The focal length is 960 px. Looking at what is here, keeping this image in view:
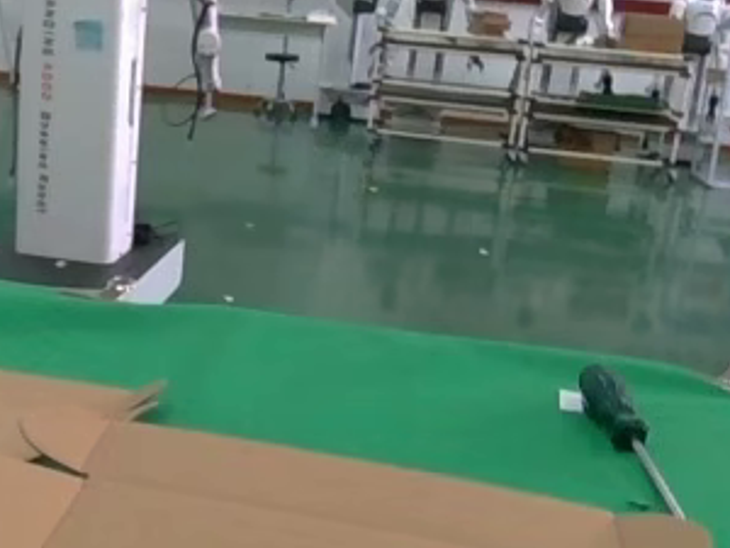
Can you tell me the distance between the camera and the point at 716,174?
607.3cm

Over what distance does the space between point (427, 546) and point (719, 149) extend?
19.901 feet

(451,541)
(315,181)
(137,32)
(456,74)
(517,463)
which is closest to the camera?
(451,541)

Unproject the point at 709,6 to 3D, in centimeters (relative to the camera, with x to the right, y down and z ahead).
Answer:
(203.9, -160.3, 600.4)

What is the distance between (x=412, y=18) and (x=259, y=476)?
20.603 feet

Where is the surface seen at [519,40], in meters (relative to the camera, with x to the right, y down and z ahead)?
(0.999, -1.541, 6.480)

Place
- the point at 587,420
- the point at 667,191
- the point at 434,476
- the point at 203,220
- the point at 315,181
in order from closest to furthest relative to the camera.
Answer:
the point at 434,476, the point at 587,420, the point at 203,220, the point at 315,181, the point at 667,191

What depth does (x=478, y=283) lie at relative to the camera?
3.767m

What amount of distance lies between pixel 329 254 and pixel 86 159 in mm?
1572

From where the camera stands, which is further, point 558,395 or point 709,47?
point 709,47

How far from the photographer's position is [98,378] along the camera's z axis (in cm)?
65.6

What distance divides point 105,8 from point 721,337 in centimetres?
238.0

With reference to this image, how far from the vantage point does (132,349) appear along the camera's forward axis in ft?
2.330

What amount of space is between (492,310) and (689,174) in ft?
10.471

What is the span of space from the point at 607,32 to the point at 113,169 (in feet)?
14.673

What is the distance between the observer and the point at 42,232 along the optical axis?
253.5 centimetres

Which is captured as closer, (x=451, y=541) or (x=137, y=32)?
(x=451, y=541)

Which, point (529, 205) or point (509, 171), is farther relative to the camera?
point (509, 171)

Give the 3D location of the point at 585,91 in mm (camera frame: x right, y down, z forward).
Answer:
(1380, -1161, 6302)

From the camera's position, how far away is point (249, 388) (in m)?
0.669

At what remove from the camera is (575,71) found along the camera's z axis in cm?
629.2

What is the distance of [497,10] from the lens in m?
6.525

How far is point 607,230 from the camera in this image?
4.746m
